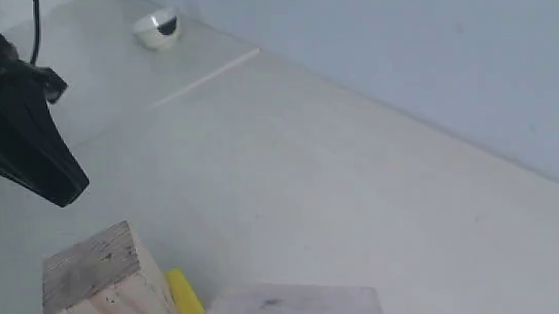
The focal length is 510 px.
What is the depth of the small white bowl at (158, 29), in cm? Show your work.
Physical size: about 9.8 cm
Edges: (139, 40), (178, 21)
Apparent size = sqrt((178 - 139)^2 + (40 - 21)^2) = 43 px
Depth = focal length * physical size / apparent size = 510 * 9.8 / 43 = 116.2 cm
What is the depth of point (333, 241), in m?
0.503
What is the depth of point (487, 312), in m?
0.391
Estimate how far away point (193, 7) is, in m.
1.189
